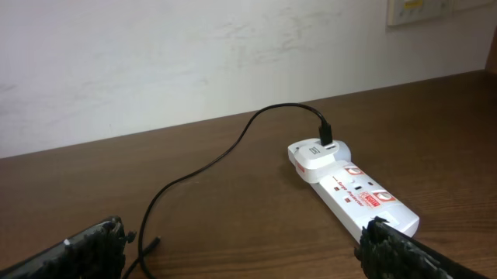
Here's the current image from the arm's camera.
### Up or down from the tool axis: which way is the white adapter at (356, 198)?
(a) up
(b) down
b

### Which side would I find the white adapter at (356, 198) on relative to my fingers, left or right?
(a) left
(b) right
b

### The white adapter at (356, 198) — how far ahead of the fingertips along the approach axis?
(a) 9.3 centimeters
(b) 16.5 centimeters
b

